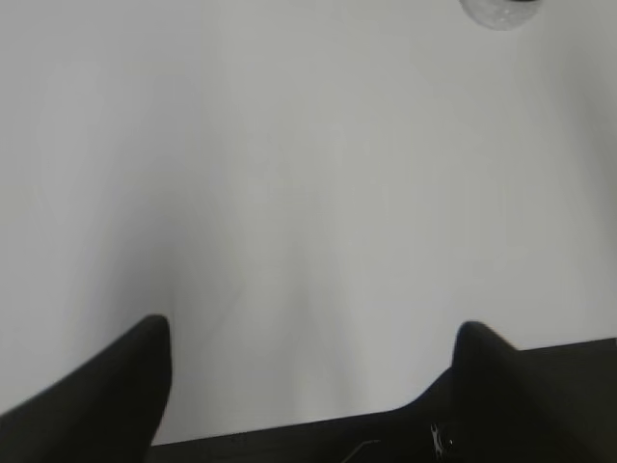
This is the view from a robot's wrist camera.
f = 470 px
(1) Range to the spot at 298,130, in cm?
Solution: 34.5 cm
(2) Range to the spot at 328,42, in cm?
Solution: 38.0 cm
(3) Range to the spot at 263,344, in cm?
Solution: 28.5 cm
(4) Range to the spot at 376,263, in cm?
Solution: 30.8 cm
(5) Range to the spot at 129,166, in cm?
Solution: 32.5 cm
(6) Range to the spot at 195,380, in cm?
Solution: 27.5 cm
